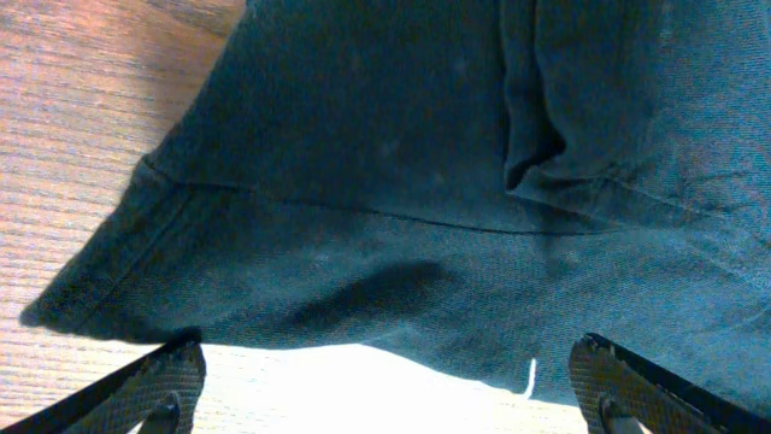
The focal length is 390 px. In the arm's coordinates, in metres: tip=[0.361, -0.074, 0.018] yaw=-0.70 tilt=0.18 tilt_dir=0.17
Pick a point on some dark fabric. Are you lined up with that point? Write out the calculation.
Dark fabric: pixel (451, 185)
Spot straight below the gripper: (375, 302)
Error right in the picture ≈ 0.022 m
Error up in the picture ≈ 0.036 m
Picture right, in the arm's axes = (cos(yaw), sin(yaw)) = (cos(-0.70), sin(-0.70)) = (0.765, -0.644)
Picture up, in the arm's axes = (-sin(yaw), cos(yaw)) = (0.644, 0.765)
Move = error right × picture right + error up × picture up = 0.022 × (0.765, -0.644) + 0.036 × (0.644, 0.765) = (0.040, 0.013) m
Goal = tip + move = (0.361, -0.074) + (0.040, 0.013) = (0.401, -0.061) m
Length of the move = √(0.040² + 0.013²) = 0.042 m
Lined up (within 0.02 m)? 0.042 ≥ 0.02, so no
